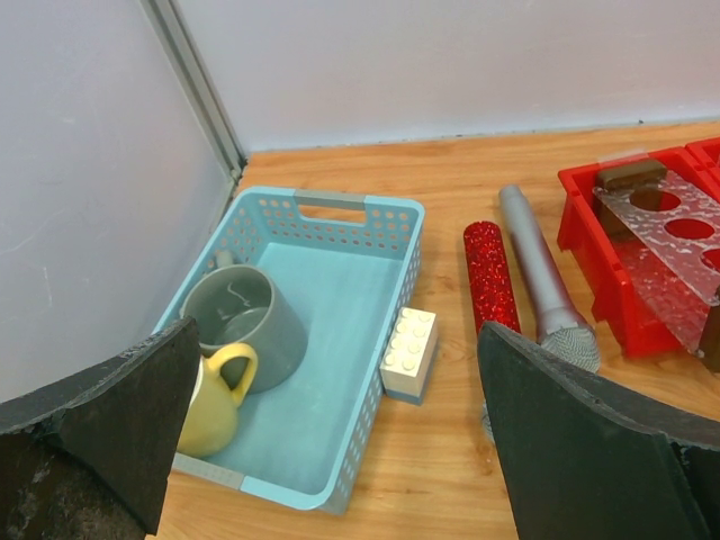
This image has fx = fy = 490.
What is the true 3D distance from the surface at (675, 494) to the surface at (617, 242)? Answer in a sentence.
The real-world distance between the surface at (675, 494) and the surface at (617, 242) is approximately 443 mm.
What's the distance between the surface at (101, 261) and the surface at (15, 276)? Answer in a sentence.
The surface at (101, 261) and the surface at (15, 276) are 98 mm apart.
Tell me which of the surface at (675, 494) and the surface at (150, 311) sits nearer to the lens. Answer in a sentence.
Between the surface at (675, 494) and the surface at (150, 311), the one more in the foreground is the surface at (675, 494).
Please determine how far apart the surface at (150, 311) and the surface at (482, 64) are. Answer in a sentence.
Taking depth into account, the surface at (150, 311) and the surface at (482, 64) are 496 mm apart.
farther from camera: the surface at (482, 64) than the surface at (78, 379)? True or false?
true
